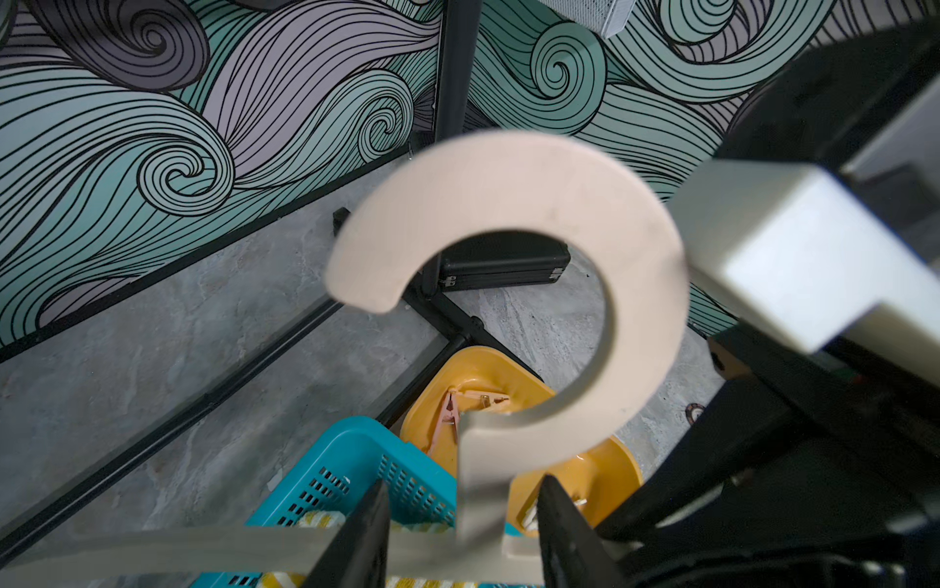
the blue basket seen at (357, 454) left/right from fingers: Left: 4 in.
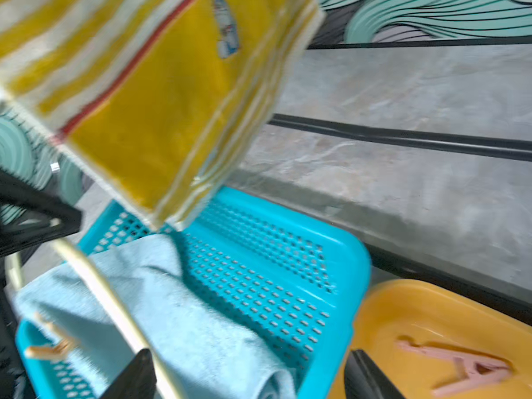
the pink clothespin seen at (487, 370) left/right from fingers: Right: 8 in.
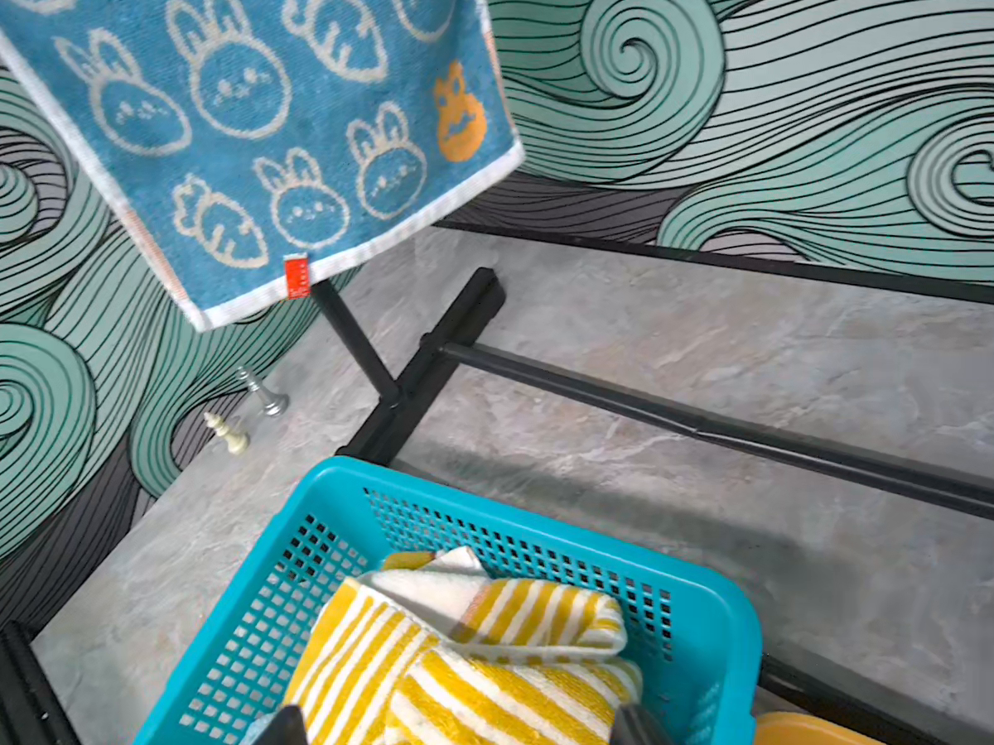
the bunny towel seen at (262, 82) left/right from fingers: Left: 4 in.
